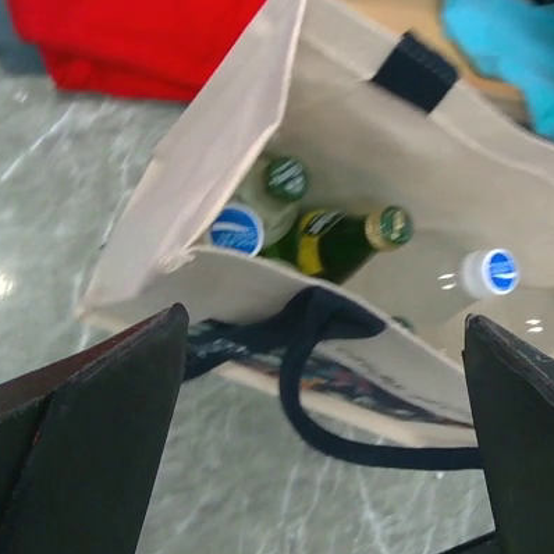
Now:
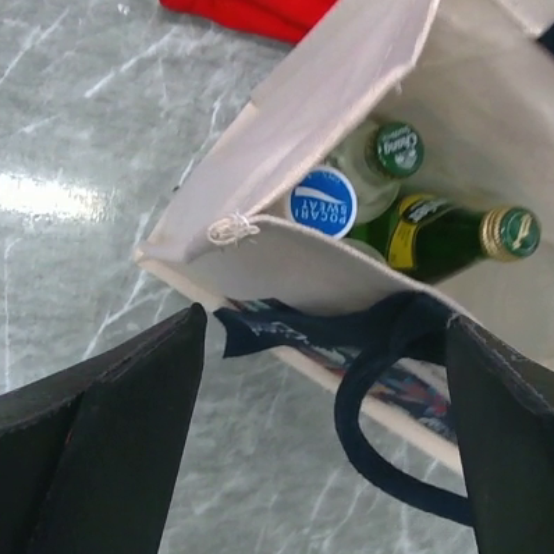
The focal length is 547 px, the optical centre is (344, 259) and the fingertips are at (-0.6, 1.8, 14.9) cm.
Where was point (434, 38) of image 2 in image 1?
[297, 89]
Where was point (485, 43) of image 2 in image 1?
[334, 89]
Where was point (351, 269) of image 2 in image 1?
[271, 281]
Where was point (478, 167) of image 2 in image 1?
[355, 180]
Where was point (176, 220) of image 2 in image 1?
[113, 270]
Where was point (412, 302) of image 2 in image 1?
[313, 295]
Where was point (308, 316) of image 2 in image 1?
[242, 327]
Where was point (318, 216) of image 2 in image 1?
[232, 243]
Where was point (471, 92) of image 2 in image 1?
[333, 125]
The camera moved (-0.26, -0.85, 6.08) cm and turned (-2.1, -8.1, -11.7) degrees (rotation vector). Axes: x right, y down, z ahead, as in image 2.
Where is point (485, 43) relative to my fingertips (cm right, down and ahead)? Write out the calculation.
Match in image 1: (334, 89)
Lens distortion: small
With the camera's turn undone = (334, 89) rotated by (2.1, 8.1, 11.7) degrees = (449, 74)
Shift in x = 449 - 485 = -36 px
Pixels from centre = 449 - 344 = 105 px
Depth = (focal length * move right - pixels from centre * move ahead) / shift = (547 * (-0.26) - 105 * 6.08) / (-36) = (-142.22 - 638.4) / (-36) = -780.62 / (-36) = 21.7 cm
Right of the camera = (x - centre x) * depth / focal length = (485 - 344) * 21.7 / 547 = 5.6 cm
Down from the camera = (y - centre y) * depth / focal length = (43 - 259) * 21.7 / 547 = -8.6 cm
From the fingertips = (right, down, depth) - fingertips = (5.6, -8.6, 21.7) - (-0.6, 1.8, 14.9) = (6.2, -10.4, 6.8) cm
Is that point where the fingertips would close? no
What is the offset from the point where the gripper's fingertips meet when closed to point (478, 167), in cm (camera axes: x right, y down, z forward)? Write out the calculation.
Match in image 1: (355, 180)
Lens distortion: small
With the camera's turn undone = (355, 180) rotated by (2.1, 8.1, 11.7) degrees = (451, 170)
Shift in x = 451 - 478 = -27 px
Pixels from centre = 451 - 344 = 107 px
Depth = (focal length * move right - pixels from centre * move ahead) / shift = (547 * (-0.26) - 107 * 6.08) / (-27) = (-142.22 - 650.56) / (-27) = -792.78 / (-27) = 29.4 cm
Right of the camera = (x - centre x) * depth / focal length = (478 - 344) * 29.4 / 547 = 7.2 cm
Down from the camera = (y - centre y) * depth / focal length = (167 - 259) * 29.4 / 547 = -4.9 cm
From the fingertips = (right, down, depth) - fingertips = (7.2, -4.9, 29.4) - (-0.6, 1.8, 14.9) = (7.8, -6.7, 14.5) cm
Is that point where the fingertips would close? no
